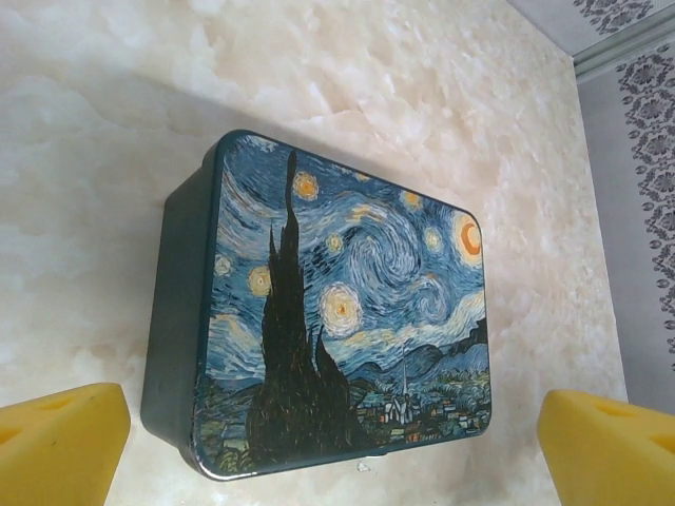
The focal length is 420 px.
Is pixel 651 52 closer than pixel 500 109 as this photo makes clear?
No

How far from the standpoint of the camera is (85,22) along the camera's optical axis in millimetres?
205

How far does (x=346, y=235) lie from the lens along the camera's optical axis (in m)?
0.187

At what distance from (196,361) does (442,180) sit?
294 millimetres

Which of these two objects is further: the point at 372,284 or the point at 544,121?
the point at 544,121

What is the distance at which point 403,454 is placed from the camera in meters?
0.286

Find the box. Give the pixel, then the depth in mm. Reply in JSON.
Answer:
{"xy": [338, 306], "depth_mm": 177}

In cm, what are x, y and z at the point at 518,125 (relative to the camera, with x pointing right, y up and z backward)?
(22.4, 15.5, -49.1)

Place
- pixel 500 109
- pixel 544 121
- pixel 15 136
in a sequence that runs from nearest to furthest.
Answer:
pixel 15 136 < pixel 500 109 < pixel 544 121

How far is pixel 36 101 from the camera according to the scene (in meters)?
0.186

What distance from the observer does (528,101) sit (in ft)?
1.710

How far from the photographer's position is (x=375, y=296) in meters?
0.192

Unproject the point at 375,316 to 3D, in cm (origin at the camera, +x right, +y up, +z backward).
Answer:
(2.1, -2.8, -19.0)

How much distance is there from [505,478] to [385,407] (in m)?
0.245

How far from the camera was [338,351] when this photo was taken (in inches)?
6.84

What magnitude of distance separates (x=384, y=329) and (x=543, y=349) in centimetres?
31.9

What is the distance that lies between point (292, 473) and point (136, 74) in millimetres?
234

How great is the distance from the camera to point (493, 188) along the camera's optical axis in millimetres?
427
